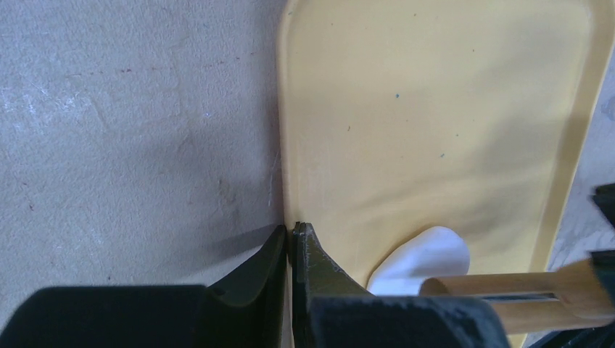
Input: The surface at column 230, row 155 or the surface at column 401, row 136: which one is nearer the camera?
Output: Pretty sure it's the surface at column 230, row 155.
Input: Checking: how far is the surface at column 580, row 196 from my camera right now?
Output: The depth is 27.1 centimetres.
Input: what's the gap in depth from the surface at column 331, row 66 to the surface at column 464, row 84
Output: 3.4 centimetres, approximately.
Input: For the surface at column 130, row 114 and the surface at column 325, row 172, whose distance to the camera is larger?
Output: The surface at column 325, row 172 is the more distant one.
